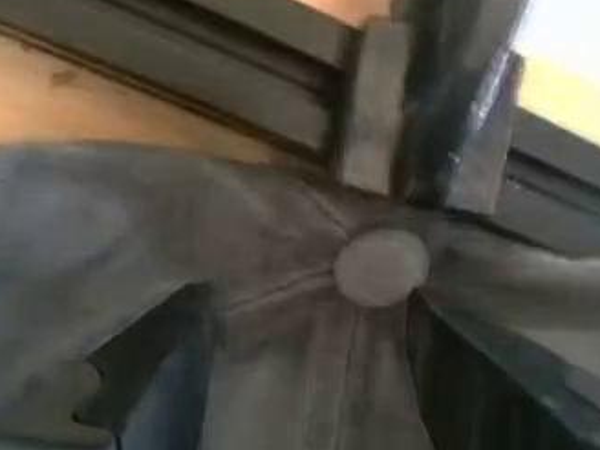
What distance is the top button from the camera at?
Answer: 11.6 centimetres
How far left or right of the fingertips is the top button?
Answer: right 1.4 centimetres
